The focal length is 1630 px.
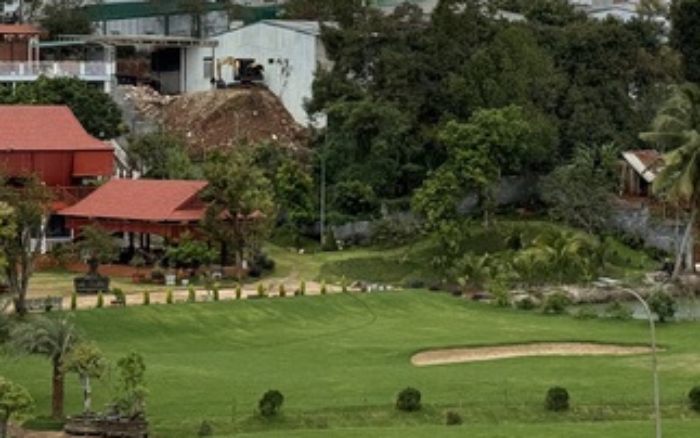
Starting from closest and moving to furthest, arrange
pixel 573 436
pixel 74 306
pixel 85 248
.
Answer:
1. pixel 573 436
2. pixel 74 306
3. pixel 85 248

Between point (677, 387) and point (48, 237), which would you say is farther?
point (48, 237)

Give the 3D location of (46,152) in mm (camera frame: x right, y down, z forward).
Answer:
(-14257, -3128, 77705)

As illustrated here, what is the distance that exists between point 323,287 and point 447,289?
23.1 feet

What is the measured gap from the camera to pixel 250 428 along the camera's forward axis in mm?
41922

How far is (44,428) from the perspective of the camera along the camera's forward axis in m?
42.0

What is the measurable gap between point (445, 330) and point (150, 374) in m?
14.2

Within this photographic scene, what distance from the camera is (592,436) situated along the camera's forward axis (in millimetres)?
40530

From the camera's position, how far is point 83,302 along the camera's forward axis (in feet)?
194

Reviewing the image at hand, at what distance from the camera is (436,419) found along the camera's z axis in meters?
43.1

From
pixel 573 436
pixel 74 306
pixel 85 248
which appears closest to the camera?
pixel 573 436

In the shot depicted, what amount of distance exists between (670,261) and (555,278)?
10.1m

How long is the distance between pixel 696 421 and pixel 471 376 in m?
8.34

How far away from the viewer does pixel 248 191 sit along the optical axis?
67176mm

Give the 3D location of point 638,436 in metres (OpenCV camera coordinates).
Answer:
(7.21, 5.46, 40.48)

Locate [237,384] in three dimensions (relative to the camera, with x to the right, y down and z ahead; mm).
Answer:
(-3196, 4723, 46838)

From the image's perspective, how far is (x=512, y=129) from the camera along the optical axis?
77.1 m

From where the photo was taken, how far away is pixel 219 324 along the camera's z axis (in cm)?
5762

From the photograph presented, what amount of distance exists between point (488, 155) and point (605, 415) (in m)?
34.2

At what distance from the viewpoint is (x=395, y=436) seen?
40.7 m

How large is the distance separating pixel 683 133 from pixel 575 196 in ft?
32.3

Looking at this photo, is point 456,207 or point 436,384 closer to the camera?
point 436,384

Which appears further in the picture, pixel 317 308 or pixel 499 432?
pixel 317 308
